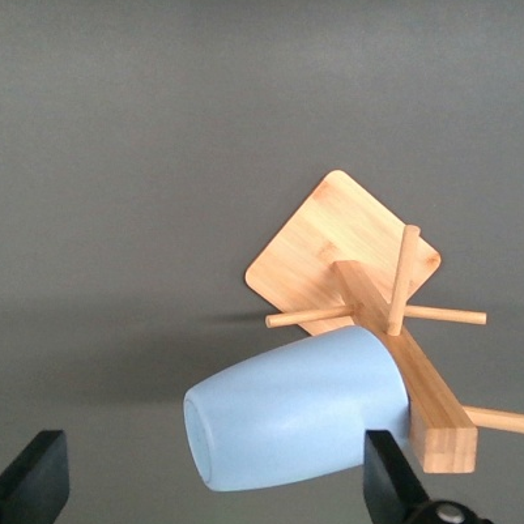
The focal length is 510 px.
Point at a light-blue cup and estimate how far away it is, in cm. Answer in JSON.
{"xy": [282, 417], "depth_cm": 24.7}
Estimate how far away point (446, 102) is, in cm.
52.1
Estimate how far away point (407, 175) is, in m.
0.539
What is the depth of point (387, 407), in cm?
25.9
